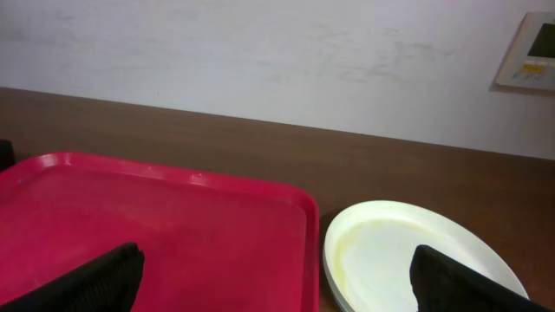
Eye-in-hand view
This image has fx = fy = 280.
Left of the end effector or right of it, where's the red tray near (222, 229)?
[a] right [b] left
b
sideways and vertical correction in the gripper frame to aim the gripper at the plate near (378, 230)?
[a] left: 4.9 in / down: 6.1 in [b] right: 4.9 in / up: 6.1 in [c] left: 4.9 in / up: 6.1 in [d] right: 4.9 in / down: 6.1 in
d
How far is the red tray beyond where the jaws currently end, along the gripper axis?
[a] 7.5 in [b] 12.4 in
a
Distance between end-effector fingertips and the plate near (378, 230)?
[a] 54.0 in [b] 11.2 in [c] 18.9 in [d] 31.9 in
b
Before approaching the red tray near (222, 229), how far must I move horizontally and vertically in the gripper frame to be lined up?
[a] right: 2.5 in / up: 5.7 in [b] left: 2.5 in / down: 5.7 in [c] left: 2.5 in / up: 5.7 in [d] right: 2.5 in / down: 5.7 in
b
